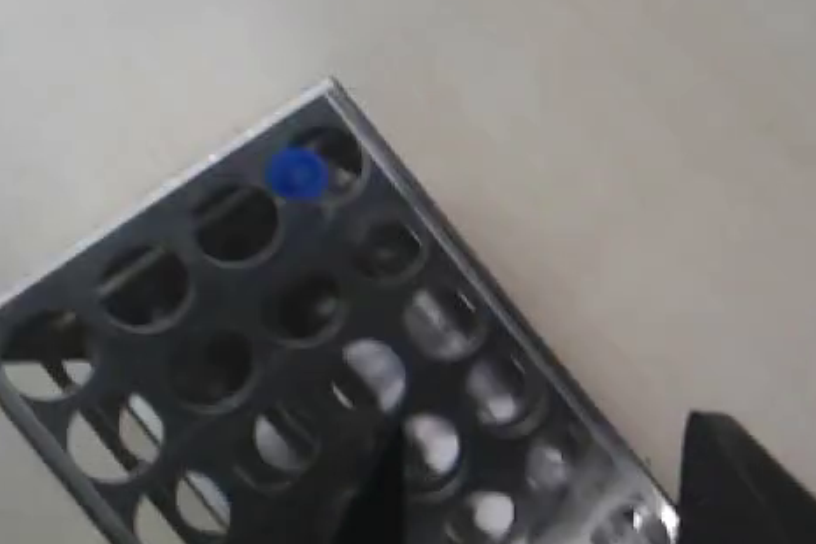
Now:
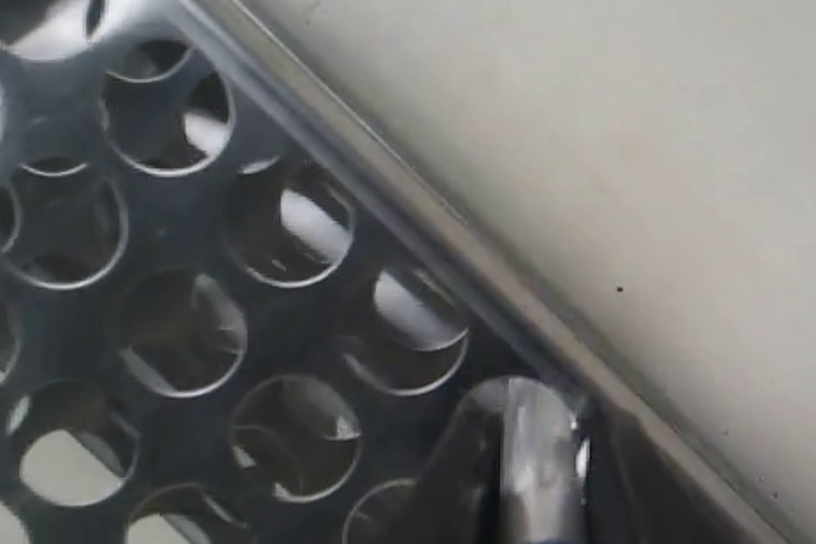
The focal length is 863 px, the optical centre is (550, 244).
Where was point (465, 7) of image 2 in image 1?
[572, 256]
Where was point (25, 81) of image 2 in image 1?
[369, 298]
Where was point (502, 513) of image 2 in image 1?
on the gripper
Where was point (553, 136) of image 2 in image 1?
[623, 353]
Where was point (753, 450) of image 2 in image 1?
out of view
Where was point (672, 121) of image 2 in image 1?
[708, 353]
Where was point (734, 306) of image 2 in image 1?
hidden
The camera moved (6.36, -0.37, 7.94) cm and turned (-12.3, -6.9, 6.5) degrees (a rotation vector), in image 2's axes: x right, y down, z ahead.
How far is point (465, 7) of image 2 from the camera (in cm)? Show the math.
Match in image 1: (572, 256)
Lens distortion: small
Without the rotation = (572, 256) rotated by (12.3, 6.9, -6.5) degrees = (669, 59)
Parallax in x = 669 - 465 = 204 px
Pixels from centre = 669 - 550 = 119 px
Depth = (focal length · move right - pixels from centre · move ahead) / parallax = (863 · 6.36 - 119 · 7.94) / 204 = (5488.68 - 944.86) / 204 = 4543.82 / 204 = 22.3 cm
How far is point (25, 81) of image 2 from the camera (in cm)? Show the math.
Match in image 1: (369, 298)
Lens distortion: small
Without the rotation = (369, 298) rotated by (12.3, 6.9, -6.5) degrees = (471, 127)
Parallax in x = 471 - 25 = 446 px
Pixels from centre = 471 - 550 = -79 px
Depth = (focal length · move right - pixels from centre · move ahead) / parallax = (863 · 6.36 - (-79) · 7.94) / 446 = (5488.68 - (-627.26)) / 446 = 6115.94 / 446 = 13.7 cm
